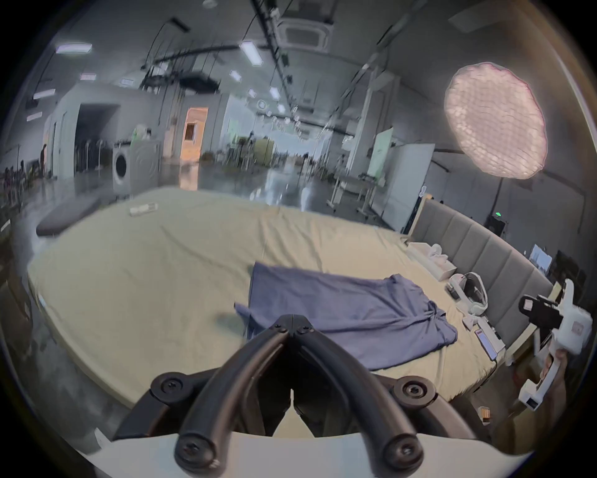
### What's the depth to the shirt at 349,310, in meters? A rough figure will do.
0.43 m

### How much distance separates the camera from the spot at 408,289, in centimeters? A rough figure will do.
54 cm

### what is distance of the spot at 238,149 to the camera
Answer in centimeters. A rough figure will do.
570 cm

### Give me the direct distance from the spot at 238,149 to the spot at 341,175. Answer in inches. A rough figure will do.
176 in

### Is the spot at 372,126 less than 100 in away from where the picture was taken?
no

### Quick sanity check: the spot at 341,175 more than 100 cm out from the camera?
yes

